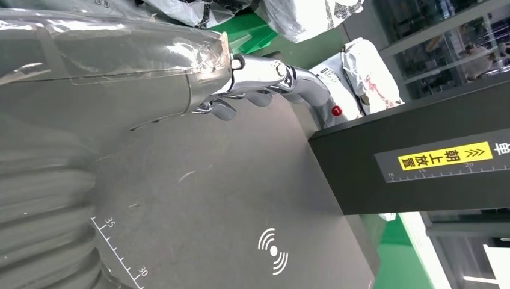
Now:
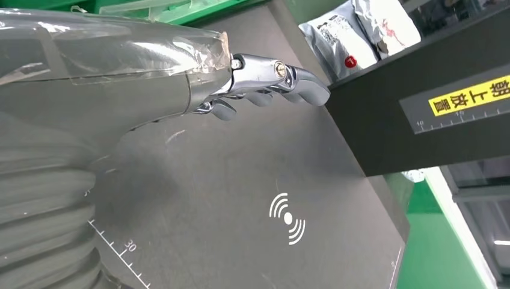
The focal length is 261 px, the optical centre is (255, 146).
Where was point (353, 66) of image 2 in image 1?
[339, 114]
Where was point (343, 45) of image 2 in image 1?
[331, 96]
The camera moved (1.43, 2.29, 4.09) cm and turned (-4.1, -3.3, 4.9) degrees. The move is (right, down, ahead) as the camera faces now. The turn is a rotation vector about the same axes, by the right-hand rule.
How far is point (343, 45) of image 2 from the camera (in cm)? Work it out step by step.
Same point in image 1: (331, 96)
Lens distortion: small
Without the rotation = (331, 96) rotated by (4.1, 3.3, -4.9) degrees = (344, 68)
Disparity in y = 68 - 45 = 23 px
Pixels from centre = 68 - 146 = -78 px
Depth = (focal length * move down - pixels from centre * move ahead) / disparity = (261 * 2.29 - (-78) * 4.09) / 23 = (597.69 - (-319.02)) / 23 = 916.71 / 23 = 39.9 cm
